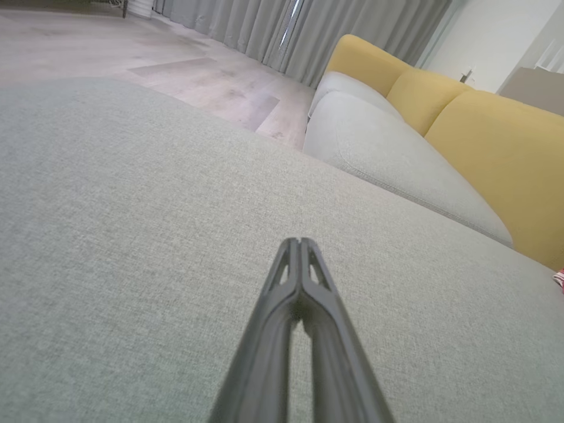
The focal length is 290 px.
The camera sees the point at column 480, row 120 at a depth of 1.16 m.
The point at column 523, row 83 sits 1.44 m from the camera.
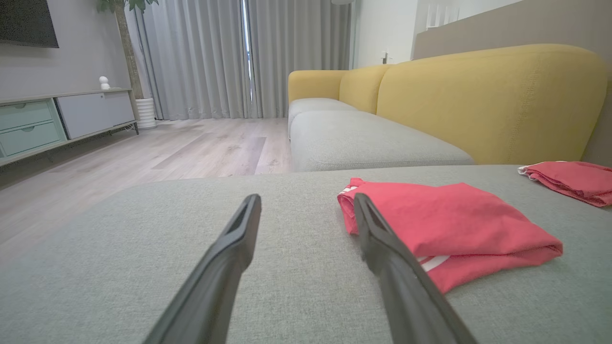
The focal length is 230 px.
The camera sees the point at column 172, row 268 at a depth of 0.24 m.
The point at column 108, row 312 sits 0.20 m from the camera.
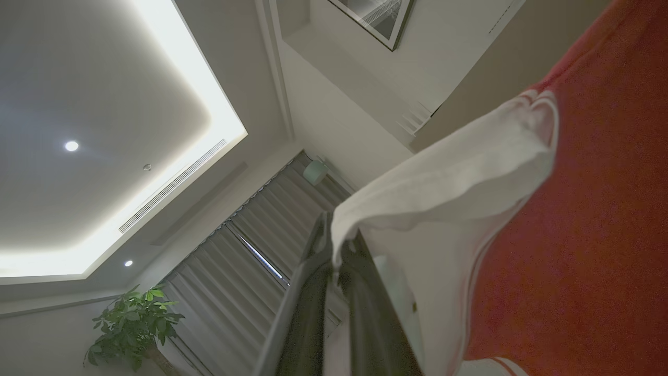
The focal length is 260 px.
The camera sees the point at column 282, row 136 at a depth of 3.53 m.
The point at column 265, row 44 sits 2.11 m from the camera.
